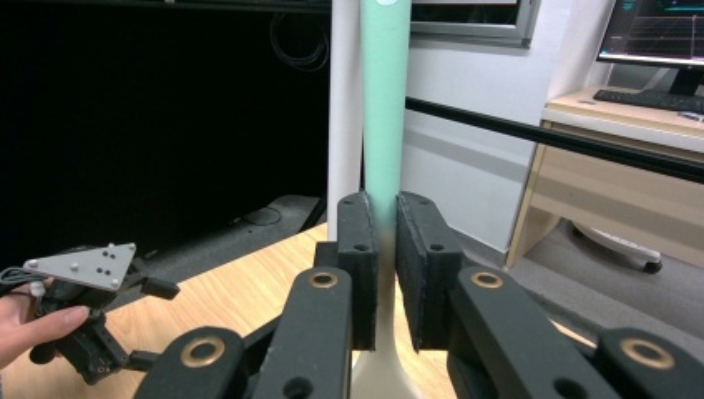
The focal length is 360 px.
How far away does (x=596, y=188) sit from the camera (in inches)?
49.17

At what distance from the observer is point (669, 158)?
0.840 m

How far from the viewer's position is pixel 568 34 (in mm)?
1179

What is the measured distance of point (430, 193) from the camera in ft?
5.805

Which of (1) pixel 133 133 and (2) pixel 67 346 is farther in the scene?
(1) pixel 133 133

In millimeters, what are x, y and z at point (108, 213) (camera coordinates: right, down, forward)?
(-882, 53, 1304)

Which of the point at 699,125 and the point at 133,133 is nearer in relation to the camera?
the point at 699,125

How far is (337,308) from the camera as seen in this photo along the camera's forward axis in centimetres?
6.1

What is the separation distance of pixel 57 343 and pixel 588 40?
5.504 ft

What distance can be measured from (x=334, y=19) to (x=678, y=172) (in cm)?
100.5

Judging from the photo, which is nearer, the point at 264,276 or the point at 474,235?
the point at 264,276

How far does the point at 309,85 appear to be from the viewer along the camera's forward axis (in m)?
1.725

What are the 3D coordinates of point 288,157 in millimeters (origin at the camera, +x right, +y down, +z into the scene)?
(-317, -210, 1810)

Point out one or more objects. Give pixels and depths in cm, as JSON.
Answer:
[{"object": "green handle", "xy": [386, 108], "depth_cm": 8.7}, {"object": "white pole", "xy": [344, 100], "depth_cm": 18.9}]

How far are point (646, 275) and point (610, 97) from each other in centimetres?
82.4

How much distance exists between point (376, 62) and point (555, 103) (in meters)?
1.401

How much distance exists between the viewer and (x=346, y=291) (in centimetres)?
6.5

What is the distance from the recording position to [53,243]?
1.216m
